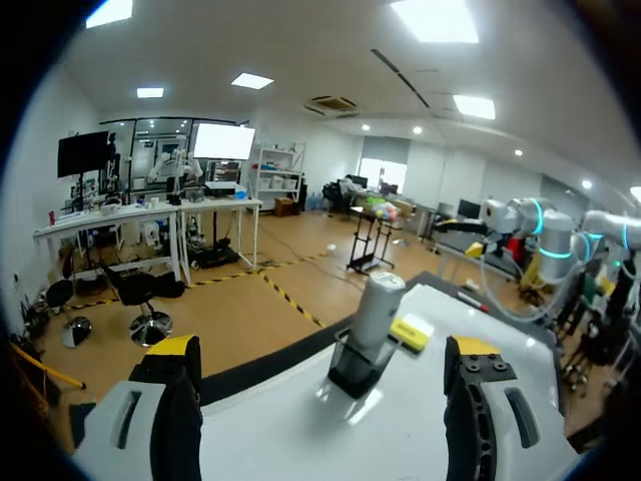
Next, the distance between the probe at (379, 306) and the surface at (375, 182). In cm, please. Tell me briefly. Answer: The 3D distance between the probe at (379, 306) and the surface at (375, 182) comes to 549.4 cm.
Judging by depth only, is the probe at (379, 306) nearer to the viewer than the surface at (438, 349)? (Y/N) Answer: Y
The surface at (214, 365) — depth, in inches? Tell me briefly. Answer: The surface at (214, 365) appears at a camera distance of 39.6 in.
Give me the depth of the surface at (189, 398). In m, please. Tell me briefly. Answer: Seen from the camera, the surface at (189, 398) lies at a depth of 0.051 m.
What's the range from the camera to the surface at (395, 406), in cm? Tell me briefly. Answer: The estimated depth of the surface at (395, 406) from the camera is 25.6 cm.
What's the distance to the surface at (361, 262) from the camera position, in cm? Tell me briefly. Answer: The distance from the camera to the surface at (361, 262) is 262.2 cm.
